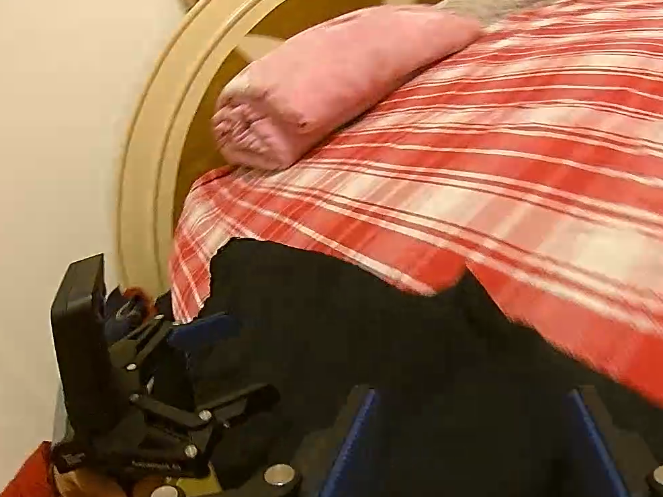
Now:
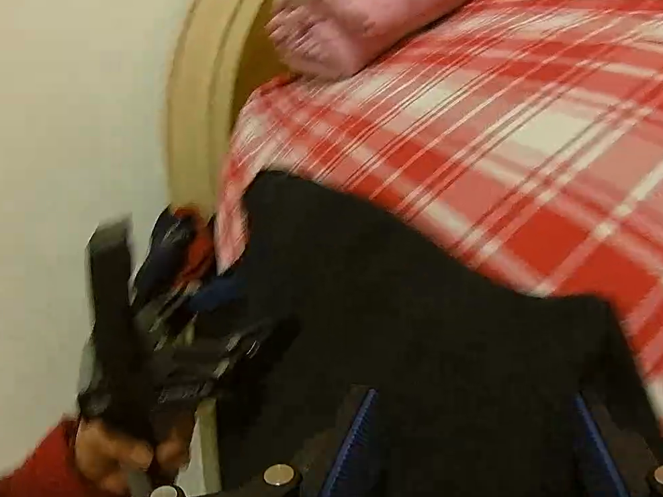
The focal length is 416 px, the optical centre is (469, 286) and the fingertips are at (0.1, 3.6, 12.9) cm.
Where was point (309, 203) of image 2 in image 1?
[279, 262]
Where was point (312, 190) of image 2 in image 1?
[276, 250]
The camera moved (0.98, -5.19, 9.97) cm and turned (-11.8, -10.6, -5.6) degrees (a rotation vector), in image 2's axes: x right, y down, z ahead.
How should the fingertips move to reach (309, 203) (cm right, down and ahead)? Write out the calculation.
Match in image 1: (279, 262)
Lens distortion: too large to triangulate
Estimated depth ≈ 25.8 cm
Right of the camera ≈ -10.6 cm
Down from the camera ≈ -5.5 cm
Offset = (right, down, depth) − fingertips = (-10.6, -5.5, 25.8) − (0.1, 3.6, 12.9) = (-10.7, -9.1, 12.9) cm
Between the fingers? no
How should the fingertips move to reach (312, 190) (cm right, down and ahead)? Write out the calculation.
Match in image 1: (276, 250)
Lens distortion: too large to triangulate
Estimated depth ≈ 26.4 cm
Right of the camera ≈ -10.7 cm
Down from the camera ≈ -6.6 cm
Offset = (right, down, depth) − fingertips = (-10.7, -6.6, 26.4) − (0.1, 3.6, 12.9) = (-10.8, -10.2, 13.5) cm
Between the fingers? no
